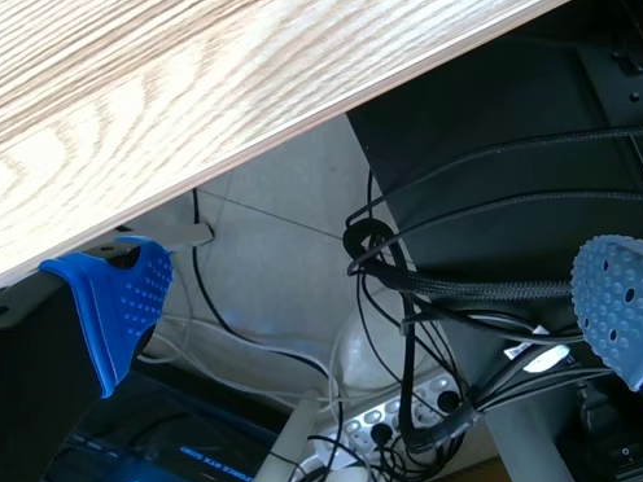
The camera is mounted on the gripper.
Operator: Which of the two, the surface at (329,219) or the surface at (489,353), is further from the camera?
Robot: surface at (329,219)
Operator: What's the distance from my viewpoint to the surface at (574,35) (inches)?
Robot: 13.5
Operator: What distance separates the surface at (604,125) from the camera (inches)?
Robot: 13.6
